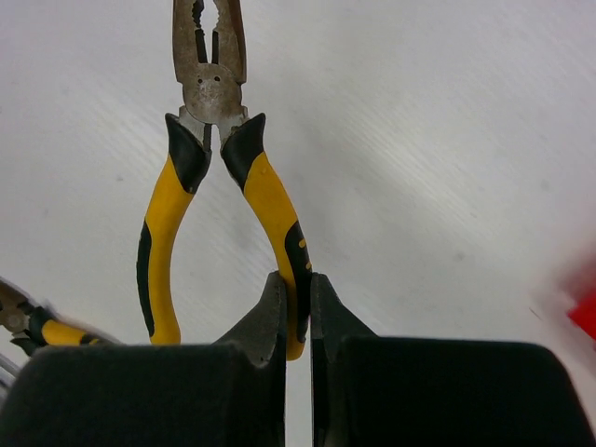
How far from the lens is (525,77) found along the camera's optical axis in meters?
0.209

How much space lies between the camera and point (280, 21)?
0.693 feet

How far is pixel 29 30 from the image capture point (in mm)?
220

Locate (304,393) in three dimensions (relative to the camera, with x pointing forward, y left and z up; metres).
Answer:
(0.256, -0.002, -0.117)

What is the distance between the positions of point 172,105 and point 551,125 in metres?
0.227

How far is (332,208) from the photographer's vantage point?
23.0 centimetres

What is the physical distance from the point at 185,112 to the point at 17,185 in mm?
191

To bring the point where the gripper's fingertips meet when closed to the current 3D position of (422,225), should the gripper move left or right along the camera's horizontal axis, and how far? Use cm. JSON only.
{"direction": "right", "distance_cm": 7.7}

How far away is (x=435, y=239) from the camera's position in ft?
0.755

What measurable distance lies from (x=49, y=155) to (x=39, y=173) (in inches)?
0.58

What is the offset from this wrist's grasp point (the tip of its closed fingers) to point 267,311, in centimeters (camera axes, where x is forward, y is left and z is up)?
(-4.8, 0.8, 0.0)

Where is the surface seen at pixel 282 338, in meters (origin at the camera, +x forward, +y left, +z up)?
(0.084, 0.005, -0.026)

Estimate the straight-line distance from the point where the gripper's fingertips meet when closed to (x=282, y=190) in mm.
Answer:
39

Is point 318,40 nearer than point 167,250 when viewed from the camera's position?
No

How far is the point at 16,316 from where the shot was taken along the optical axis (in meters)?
0.247

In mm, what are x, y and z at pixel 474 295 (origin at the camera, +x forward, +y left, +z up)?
(236, -111, -45)

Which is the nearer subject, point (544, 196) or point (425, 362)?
point (425, 362)

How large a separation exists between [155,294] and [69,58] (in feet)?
0.568

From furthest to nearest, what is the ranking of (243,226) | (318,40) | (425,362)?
(243,226) → (318,40) → (425,362)

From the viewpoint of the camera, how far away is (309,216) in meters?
0.232

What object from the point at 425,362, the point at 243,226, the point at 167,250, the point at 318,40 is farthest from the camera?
the point at 243,226

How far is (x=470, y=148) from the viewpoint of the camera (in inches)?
8.60

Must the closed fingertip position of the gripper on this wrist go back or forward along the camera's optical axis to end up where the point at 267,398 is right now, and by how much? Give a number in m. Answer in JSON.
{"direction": "back", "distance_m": 0.097}

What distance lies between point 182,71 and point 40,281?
0.702 ft

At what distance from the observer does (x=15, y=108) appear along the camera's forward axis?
0.753 feet

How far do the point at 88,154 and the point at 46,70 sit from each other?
55 millimetres
